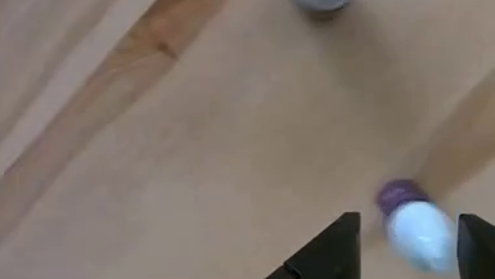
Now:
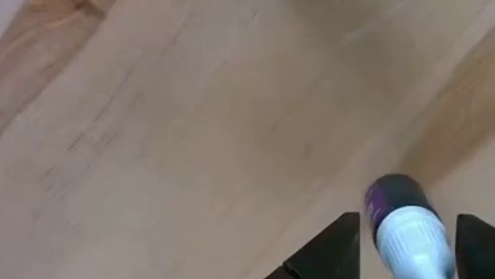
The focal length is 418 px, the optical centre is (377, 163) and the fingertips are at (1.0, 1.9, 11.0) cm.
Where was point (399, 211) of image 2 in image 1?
[408, 205]
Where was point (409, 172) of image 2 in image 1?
[417, 180]
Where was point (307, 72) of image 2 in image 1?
[336, 105]
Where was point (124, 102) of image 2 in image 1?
[183, 124]
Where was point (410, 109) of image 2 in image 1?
[421, 134]
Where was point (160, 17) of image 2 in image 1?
[220, 58]
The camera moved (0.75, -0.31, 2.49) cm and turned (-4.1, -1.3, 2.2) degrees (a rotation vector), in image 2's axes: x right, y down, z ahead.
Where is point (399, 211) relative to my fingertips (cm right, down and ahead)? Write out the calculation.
Same point in image 1: (408, 205)
Lens distortion: too large to triangulate
Estimated depth ≈ 10.2 cm
Right of the camera = (x − centre x) × depth / focal length = (399 − 377) × 10.2 / 418 = 0.5 cm
Down from the camera = (y − centre y) × depth / focal length = (211 − 163) × 10.2 / 418 = 1.2 cm
From the fingertips = (right, down, depth) − fingertips = (0.5, 1.2, 10.2) − (1.0, 1.9, 11.0) = (-0.5, -0.7, -0.8) cm
Is that point where the fingertips would close? yes
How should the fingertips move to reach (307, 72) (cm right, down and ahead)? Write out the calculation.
Same point in image 1: (336, 105)
Lens distortion: small
Without the rotation = (336, 105) rotated by (4.1, 1.3, -2.2) degrees = (342, 76)
Parallax in x = 342 − 307 = 35 px
Pixels from centre = 342 − 377 = -35 px
Depth = (focal length × move right − pixels from centre × move ahead) / parallax = (418 × 0.75 − (-35) × 2.49) / 35 = (313.5 − (-87.15)) / 35 = 400.65 / 35 = 11.4 cm
Right of the camera = (x − centre x) × depth / focal length = (307 − 377) × 11.4 / 418 = -1.9 cm
Down from the camera = (y − centre y) × depth / focal length = (72 − 163) × 11.4 / 418 = -2.5 cm
From the fingertips = (right, down, depth) − fingertips = (-1.9, -2.5, 11.4) − (1.0, 1.9, 11.0) = (-2.9, -4.4, 0.4) cm
Is that point where the fingertips would close? no
